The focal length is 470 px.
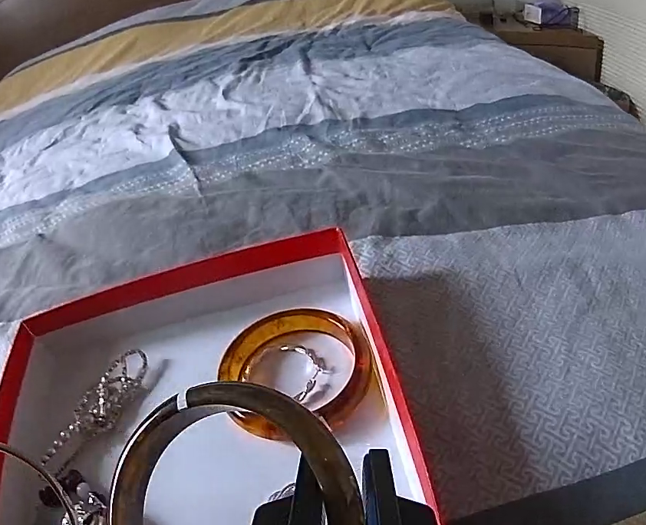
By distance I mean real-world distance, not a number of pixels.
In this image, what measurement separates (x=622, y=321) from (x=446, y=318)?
101 mm

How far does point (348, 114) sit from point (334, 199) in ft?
0.69

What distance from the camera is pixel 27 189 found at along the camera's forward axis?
563 mm

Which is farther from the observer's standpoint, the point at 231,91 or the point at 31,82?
the point at 31,82

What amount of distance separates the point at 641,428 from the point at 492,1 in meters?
1.85

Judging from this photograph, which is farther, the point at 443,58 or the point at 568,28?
the point at 568,28

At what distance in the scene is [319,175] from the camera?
0.40 metres

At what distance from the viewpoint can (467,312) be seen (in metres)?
0.24

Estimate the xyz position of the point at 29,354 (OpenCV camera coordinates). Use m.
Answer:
(-0.180, 0.048, 0.246)

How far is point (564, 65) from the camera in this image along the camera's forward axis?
134.1 centimetres

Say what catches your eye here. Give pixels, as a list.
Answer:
- brown bangle [134,503]

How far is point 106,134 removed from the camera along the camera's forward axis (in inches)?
26.04

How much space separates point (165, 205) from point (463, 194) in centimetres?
25.3

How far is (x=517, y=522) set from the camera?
15.1cm

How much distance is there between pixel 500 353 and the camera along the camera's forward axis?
21.8 centimetres

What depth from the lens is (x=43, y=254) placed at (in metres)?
0.39

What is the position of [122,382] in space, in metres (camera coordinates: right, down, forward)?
(-0.113, 0.064, 0.242)

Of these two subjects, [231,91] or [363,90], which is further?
[231,91]
